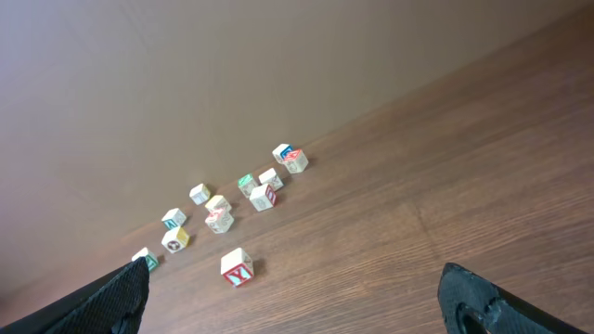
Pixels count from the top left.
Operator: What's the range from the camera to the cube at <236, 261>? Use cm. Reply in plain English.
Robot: The cube at <236, 261> sits about 37.3 cm away.
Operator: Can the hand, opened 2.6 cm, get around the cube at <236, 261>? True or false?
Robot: false
